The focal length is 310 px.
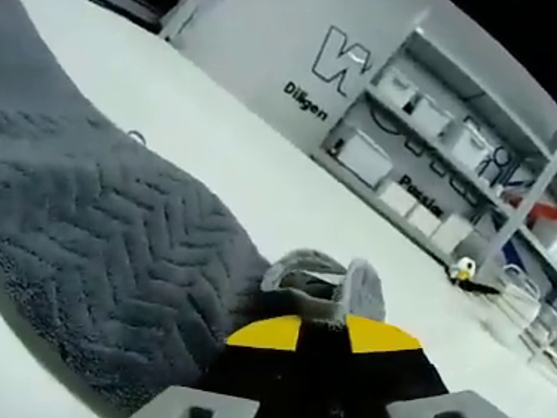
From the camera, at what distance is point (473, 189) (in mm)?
2396

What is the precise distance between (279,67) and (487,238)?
8.055ft

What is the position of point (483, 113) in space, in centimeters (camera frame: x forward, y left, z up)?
(213.5, -170.9, 77.0)

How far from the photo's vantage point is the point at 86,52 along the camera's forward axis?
35.8 centimetres

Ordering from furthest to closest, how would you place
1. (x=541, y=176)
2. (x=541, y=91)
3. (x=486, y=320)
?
(x=541, y=91) → (x=541, y=176) → (x=486, y=320)

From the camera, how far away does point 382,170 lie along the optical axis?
2.21 m

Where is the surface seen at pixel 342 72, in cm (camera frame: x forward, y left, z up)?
(247.0, -53.4, 117.0)

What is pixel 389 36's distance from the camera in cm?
231.1

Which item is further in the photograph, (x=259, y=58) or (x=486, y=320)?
(x=259, y=58)

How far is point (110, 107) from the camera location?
29.6 centimetres

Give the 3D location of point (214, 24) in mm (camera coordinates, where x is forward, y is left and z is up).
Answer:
(2458, 629, 1642)

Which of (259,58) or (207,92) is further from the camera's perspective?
(259,58)

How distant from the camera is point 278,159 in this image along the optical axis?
2.092ft

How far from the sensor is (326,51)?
2452 millimetres

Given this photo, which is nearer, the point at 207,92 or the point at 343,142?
the point at 207,92

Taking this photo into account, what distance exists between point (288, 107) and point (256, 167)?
2292 millimetres

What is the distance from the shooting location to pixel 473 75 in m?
1.72

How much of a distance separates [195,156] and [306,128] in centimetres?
238.3

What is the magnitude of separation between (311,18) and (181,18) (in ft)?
3.74

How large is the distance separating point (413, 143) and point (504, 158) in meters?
0.92

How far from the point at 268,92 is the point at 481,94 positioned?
177.9cm

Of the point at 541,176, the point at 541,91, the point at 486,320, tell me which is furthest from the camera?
the point at 541,91

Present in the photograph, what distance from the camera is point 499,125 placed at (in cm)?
203.7
